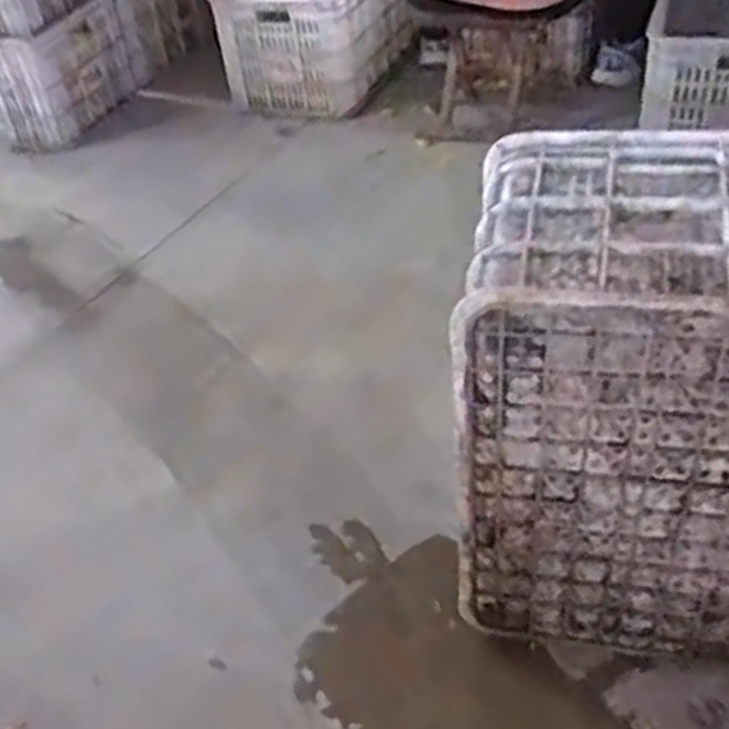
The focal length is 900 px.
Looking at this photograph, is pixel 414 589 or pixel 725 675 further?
pixel 414 589

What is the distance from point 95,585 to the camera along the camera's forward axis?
124.2 cm

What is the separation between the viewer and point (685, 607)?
98.9cm

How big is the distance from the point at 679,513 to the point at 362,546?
18.02 inches

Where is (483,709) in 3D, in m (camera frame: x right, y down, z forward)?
(0.138, 0.398, 1.012)

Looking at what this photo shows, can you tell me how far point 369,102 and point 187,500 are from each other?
1.34 metres

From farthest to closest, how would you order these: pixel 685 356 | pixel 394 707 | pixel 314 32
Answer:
pixel 314 32
pixel 394 707
pixel 685 356

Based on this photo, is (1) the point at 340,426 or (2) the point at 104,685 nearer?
(2) the point at 104,685

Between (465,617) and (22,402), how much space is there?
2.536ft

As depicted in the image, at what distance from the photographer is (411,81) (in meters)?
2.32

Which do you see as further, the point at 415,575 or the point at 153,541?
the point at 153,541

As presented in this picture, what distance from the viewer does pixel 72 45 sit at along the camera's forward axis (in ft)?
7.86

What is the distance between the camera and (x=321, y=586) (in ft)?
4.16

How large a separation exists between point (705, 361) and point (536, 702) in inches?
18.13

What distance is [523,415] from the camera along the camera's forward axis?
2.838 feet

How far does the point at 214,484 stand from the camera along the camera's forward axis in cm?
134.8

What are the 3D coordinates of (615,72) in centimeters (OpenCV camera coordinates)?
(62.8, -72.5, 241.9)

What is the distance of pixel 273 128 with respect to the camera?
2.40 metres

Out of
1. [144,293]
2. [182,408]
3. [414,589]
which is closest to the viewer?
[414,589]

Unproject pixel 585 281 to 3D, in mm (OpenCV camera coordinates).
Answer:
(187, -68, 793)

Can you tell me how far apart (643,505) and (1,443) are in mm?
935

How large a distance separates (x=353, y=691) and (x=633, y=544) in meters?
0.36

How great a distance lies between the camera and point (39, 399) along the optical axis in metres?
1.41
